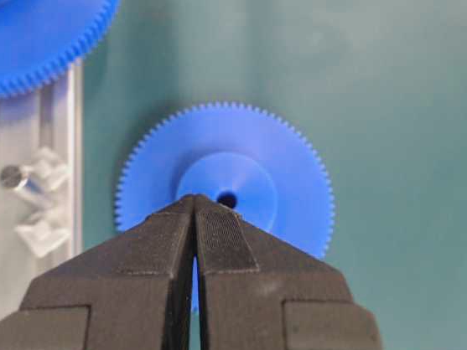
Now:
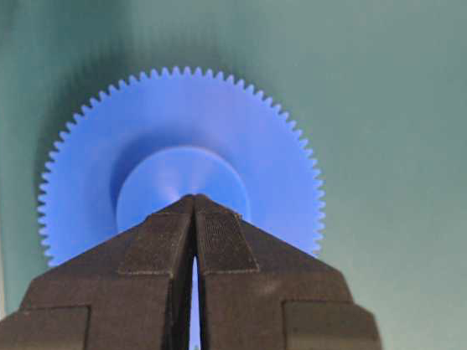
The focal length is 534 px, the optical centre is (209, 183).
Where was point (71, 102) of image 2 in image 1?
[142, 127]
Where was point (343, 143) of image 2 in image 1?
[346, 161]
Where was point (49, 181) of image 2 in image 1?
[125, 180]
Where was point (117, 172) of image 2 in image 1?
[176, 174]
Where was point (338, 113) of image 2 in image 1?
[340, 139]
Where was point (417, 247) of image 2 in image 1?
[412, 242]
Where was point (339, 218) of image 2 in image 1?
[347, 217]
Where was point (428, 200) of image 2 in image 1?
[416, 205]
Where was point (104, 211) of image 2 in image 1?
[165, 202]
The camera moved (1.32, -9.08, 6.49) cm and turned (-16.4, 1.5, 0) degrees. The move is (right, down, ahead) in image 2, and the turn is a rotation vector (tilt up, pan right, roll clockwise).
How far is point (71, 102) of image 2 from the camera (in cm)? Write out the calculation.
In image 1: (142, 127)
Lens distortion: small
Corrected for the turn = (142, 127) rotated by (16.4, -1.5, 0) degrees = (122, -38)
Parallax in y = -38 - 102 = -140 px
Pixels from centre = -38 - 183 = -221 px
Depth = (focal length * move down - pixels from centre * move ahead) / parallax = (534 * (-9.08) - (-221) * 6.49) / (-140) = (-4848.72 - (-1434.29)) / (-140) = -3414.43 / (-140) = 24.4 cm
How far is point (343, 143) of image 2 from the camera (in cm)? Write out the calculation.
In image 1: (346, 161)
Lens distortion: small
Corrected for the turn = (346, 161) rotated by (16.4, -1.5, 0) degrees = (338, 2)
Parallax in y = 2 - 143 = -141 px
Pixels from centre = 2 - 183 = -181 px
Depth = (focal length * move down - pixels from centre * move ahead) / parallax = (534 * (-9.08) - (-181) * 6.49) / (-141) = (-4848.72 - (-1174.69)) / (-141) = -3674.03 / (-141) = 26.1 cm
